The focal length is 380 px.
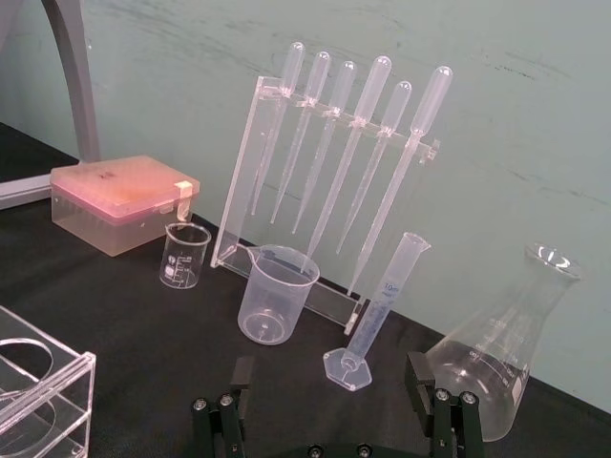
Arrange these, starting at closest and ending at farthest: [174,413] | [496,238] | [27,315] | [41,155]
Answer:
[174,413] → [27,315] → [41,155] → [496,238]

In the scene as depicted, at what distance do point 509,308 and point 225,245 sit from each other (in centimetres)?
26.5

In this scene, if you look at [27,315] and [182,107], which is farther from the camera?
[182,107]

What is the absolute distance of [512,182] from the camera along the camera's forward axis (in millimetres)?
560

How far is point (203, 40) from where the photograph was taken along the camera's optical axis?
2.160ft

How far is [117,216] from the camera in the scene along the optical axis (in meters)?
0.33

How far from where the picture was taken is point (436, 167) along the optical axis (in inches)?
23.24

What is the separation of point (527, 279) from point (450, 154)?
1.137ft

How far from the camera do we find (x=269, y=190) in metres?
0.72

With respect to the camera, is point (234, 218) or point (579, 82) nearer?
point (234, 218)

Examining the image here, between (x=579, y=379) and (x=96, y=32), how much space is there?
1080mm

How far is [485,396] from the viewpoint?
0.31m

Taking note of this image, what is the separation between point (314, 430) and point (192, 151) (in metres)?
0.62

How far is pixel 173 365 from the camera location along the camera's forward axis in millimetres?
267

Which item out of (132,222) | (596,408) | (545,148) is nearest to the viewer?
(132,222)

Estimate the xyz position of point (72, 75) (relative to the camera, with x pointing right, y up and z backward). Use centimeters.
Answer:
(-23.5, 15.8, -36.9)

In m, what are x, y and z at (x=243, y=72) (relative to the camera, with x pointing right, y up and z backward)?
(-0.114, 0.283, -0.654)

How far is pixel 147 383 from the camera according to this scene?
0.25 meters

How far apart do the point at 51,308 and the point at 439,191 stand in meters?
0.53

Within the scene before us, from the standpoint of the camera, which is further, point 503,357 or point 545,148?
point 545,148

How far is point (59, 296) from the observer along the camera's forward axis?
288 millimetres

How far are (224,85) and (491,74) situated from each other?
436mm

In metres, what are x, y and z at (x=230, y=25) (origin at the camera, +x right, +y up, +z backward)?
(-0.134, 0.357, -0.634)
